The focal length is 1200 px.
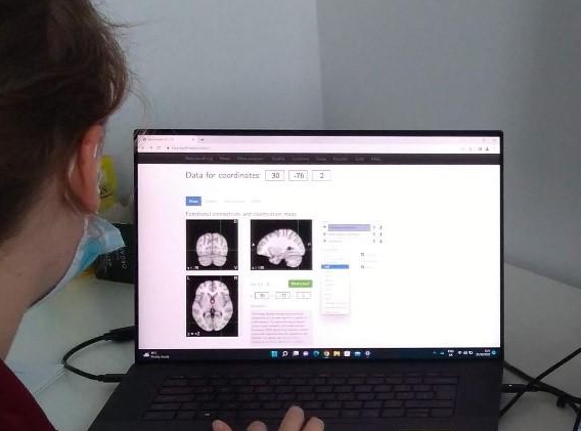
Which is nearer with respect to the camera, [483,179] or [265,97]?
[483,179]

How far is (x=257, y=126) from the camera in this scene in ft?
6.48

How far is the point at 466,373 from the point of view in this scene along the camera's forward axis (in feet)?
4.19

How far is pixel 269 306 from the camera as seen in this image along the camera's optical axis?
1.31 m

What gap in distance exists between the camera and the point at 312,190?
1.31m

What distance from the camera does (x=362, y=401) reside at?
48.6 inches

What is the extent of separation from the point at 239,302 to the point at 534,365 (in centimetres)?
34

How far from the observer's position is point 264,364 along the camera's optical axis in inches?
51.5

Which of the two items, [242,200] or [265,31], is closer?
[242,200]

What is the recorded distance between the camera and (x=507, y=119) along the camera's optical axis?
1.64 metres

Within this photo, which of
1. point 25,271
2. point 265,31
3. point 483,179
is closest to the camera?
point 25,271

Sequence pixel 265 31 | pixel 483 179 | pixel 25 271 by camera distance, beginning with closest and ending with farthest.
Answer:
pixel 25 271, pixel 483 179, pixel 265 31

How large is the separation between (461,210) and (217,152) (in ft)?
0.90

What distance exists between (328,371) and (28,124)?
0.56 meters

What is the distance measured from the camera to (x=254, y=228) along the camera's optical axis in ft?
4.30

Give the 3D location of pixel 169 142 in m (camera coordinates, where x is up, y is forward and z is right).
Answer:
(0.08, 1.32, -0.13)

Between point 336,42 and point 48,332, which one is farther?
point 336,42

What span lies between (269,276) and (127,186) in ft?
1.67

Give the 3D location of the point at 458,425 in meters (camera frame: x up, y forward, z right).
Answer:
(-0.21, 1.19, 0.17)

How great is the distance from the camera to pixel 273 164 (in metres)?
1.31

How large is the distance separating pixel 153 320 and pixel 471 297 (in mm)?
349

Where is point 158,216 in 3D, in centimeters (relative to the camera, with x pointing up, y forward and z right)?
(0, 131, -14)

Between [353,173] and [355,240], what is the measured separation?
0.07 meters
